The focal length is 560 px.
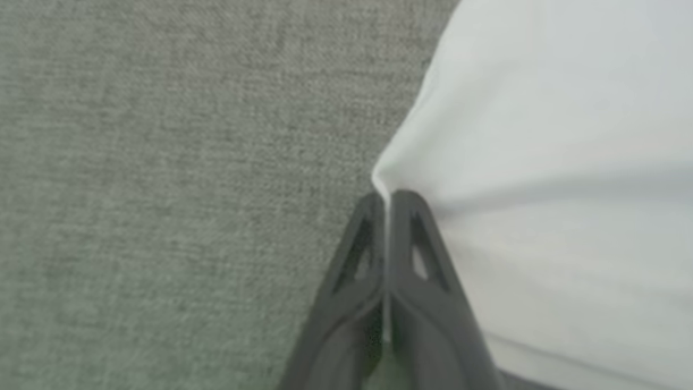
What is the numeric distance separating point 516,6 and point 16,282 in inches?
4.26

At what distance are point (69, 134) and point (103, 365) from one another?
45mm

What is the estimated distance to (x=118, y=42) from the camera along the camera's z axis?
116 millimetres

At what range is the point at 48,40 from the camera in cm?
11.8

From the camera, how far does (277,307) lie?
0.311 ft

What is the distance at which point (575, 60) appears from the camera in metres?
0.101

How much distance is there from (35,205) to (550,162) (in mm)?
95

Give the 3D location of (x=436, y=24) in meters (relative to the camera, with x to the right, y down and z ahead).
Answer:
(0.018, -0.035, 0.110)

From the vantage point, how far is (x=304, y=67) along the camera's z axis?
4.32 inches

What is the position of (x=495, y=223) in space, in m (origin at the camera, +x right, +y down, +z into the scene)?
(0.026, 0.005, 0.093)

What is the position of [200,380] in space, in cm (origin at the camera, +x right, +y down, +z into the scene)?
(-2.4, 3.1, 9.2)

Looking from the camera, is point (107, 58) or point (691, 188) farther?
point (107, 58)

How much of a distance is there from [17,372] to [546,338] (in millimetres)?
89

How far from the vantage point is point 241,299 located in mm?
96

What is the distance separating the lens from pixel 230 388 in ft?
0.300

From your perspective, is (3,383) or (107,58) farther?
(107,58)

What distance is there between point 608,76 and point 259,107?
0.067 m

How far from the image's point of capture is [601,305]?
85mm

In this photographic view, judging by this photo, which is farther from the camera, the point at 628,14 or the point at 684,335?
the point at 628,14

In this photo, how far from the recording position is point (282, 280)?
9.6cm
